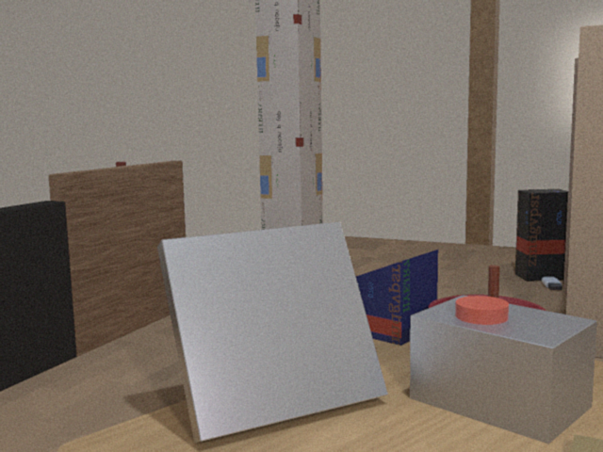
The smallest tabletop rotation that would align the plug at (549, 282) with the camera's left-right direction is 83°.
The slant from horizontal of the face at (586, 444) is 0°.
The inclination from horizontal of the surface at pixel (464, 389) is 90°.
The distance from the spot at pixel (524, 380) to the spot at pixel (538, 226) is 39 centimetres.
